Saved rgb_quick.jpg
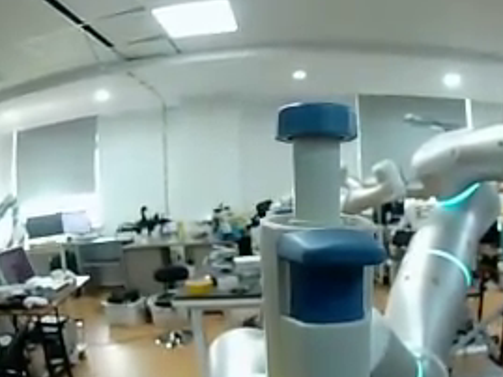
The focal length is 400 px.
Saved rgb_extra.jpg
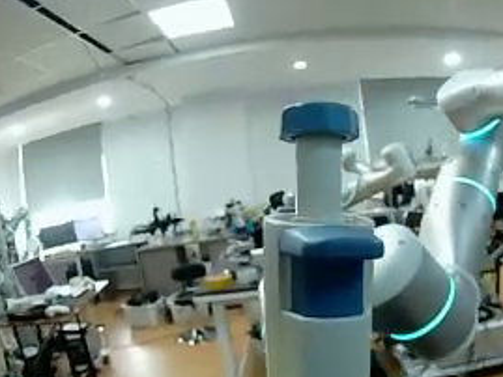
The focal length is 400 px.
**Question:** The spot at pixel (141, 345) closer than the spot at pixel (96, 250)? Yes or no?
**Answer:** yes

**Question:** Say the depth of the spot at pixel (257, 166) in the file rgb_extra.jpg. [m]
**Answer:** Around 5.10m.

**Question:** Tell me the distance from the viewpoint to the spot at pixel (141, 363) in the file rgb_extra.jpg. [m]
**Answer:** That's 2.76m.

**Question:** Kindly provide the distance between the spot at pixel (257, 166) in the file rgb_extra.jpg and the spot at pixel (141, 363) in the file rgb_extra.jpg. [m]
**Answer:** Estimated: 2.98m.

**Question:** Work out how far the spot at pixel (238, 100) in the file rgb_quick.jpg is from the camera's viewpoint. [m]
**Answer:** Roughly 5.03m from the viewpoint.

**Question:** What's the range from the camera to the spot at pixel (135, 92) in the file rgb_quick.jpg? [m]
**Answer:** The depth is 4.52m.

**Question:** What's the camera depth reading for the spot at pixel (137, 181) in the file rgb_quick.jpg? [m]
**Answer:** I'd estimate 5.15m.

